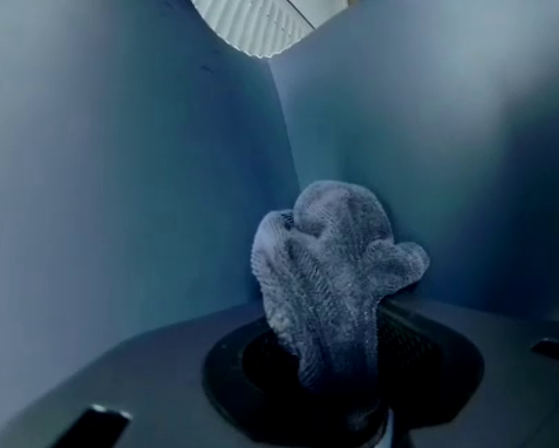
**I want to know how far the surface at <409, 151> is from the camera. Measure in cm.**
Around 9.0cm

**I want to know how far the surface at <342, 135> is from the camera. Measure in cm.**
Around 11.6cm

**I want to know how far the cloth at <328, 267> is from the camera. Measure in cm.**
Around 8.3cm

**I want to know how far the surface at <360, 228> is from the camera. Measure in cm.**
Around 9.4cm

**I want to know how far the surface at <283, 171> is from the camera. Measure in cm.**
Around 12.7cm

